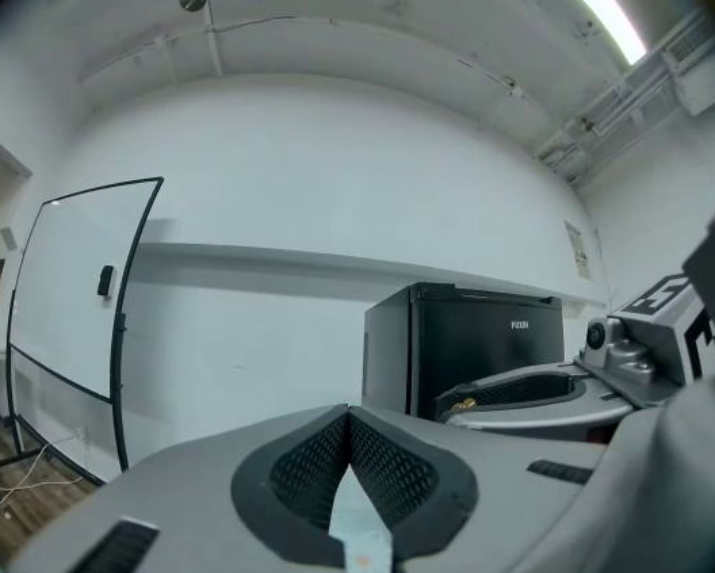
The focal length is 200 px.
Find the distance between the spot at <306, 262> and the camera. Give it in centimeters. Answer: 90.0
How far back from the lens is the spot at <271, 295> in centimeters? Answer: 87.4
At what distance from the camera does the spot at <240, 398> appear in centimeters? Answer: 73.2
